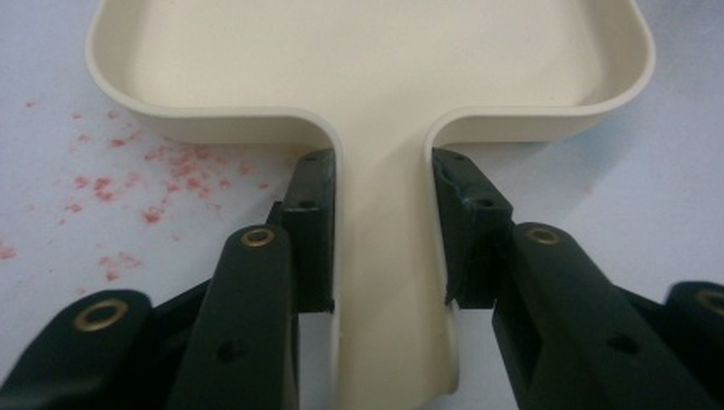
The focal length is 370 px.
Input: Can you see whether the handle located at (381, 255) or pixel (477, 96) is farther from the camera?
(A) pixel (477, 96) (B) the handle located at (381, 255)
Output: (A) pixel (477, 96)
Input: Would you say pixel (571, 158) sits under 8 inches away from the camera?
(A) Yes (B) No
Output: (A) Yes
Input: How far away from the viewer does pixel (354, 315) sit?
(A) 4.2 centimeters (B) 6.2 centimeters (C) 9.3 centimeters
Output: (C) 9.3 centimeters
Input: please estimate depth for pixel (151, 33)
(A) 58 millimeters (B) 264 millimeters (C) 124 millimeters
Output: (C) 124 millimeters
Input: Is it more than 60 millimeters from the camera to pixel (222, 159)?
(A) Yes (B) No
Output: (A) Yes
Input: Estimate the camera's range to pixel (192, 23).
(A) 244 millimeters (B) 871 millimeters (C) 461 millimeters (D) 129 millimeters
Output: (D) 129 millimeters
